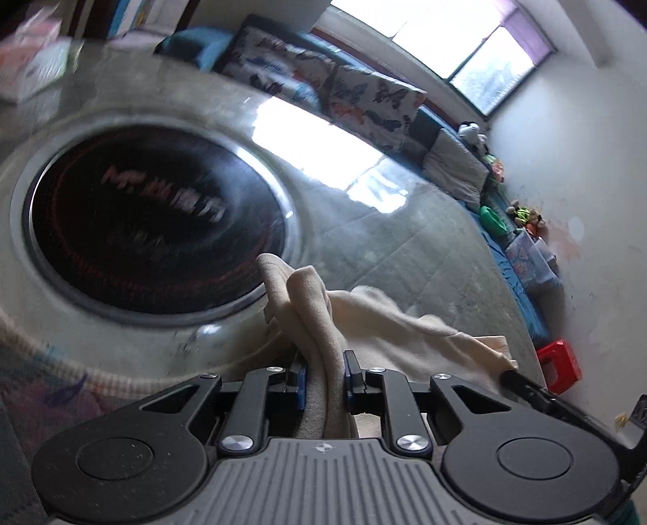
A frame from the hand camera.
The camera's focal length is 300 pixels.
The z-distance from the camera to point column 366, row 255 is thirty-two centimetres.
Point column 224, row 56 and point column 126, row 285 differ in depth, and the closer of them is point column 126, row 285.
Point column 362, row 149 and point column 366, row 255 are thirty centimetres apart.
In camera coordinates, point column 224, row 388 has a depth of nine centimetres.
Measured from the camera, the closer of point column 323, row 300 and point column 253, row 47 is point column 323, row 300.
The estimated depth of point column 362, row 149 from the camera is fifty-two centimetres.
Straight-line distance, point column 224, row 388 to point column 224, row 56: one hundred seventy-eight centimetres.
